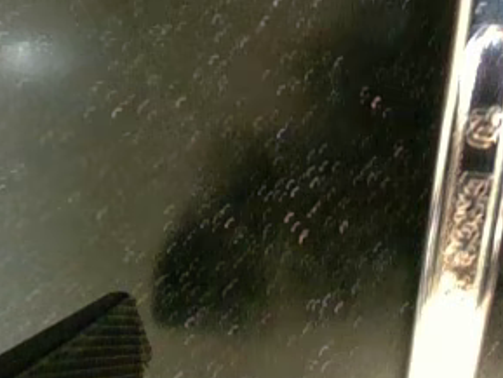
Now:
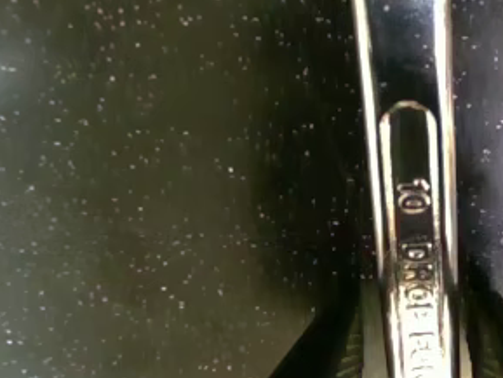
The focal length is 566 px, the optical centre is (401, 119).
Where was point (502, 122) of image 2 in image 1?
out of view
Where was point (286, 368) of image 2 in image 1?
on the gripper
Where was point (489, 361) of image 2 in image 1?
on the gripper
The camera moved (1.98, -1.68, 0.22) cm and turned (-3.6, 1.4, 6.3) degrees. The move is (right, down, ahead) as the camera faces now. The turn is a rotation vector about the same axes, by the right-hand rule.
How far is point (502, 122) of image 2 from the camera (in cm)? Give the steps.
In image 1: out of view, so can't triangulate
Estimated depth ~ 8.8 cm
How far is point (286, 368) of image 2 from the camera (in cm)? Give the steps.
In image 1: it moves with the camera, so can't triangulate
Estimated depth ~ 7.3 cm
